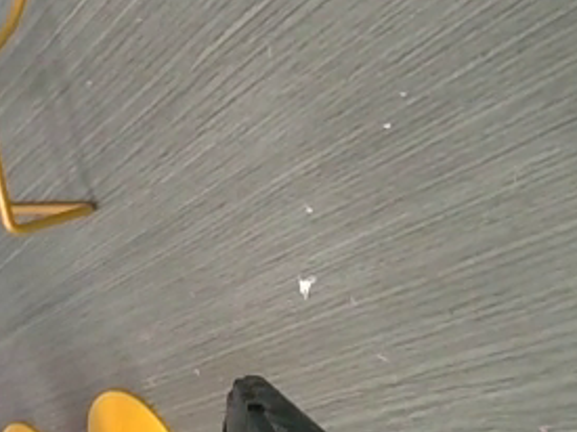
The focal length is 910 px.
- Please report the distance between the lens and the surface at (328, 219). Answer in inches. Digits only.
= 12.5
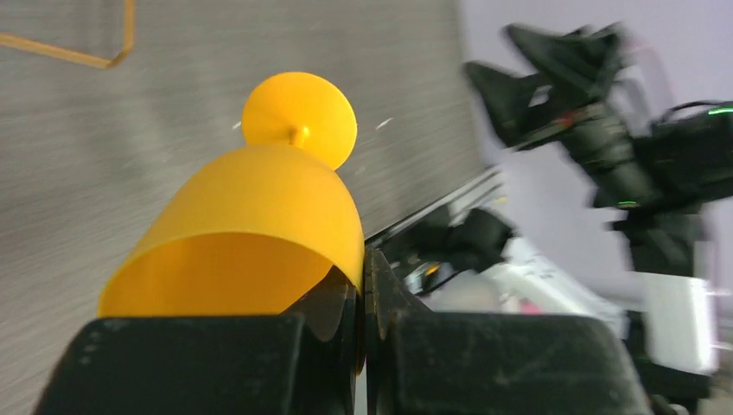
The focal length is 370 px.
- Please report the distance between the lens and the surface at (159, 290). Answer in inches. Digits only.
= 5.0
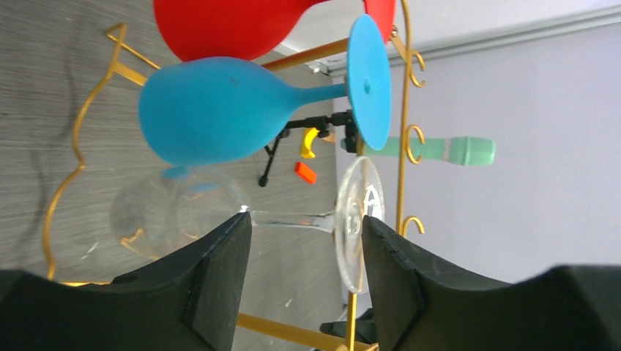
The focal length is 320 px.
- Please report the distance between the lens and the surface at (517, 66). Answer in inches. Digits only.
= 29.1
